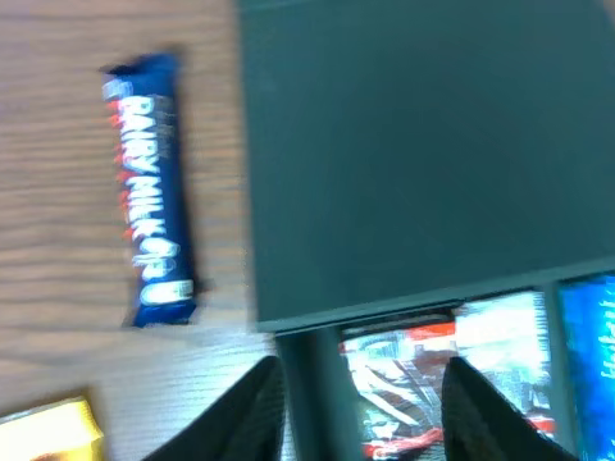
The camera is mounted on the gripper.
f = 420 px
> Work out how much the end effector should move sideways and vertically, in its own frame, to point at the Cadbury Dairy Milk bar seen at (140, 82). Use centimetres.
11.8 cm to the left / 4.6 cm up.
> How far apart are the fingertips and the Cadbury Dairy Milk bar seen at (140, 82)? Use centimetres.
20.5 cm.
